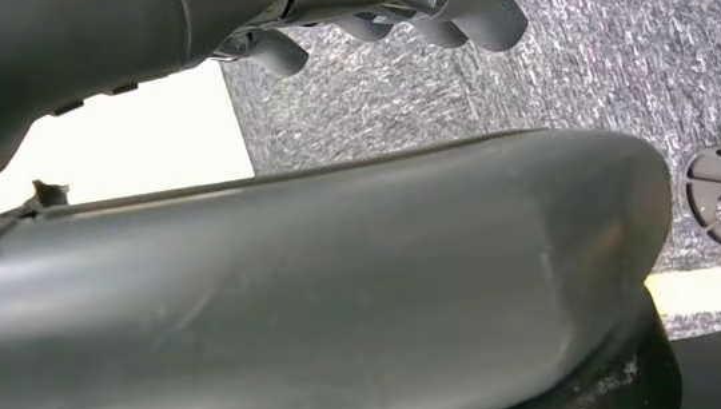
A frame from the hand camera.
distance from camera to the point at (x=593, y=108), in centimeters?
About 59.4 cm.
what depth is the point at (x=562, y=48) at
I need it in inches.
Close to 23.7 in.
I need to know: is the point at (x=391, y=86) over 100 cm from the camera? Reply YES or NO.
NO.
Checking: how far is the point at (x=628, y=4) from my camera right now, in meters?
It's about 0.542 m away.
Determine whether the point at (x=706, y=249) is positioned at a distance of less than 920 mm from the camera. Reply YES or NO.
YES.
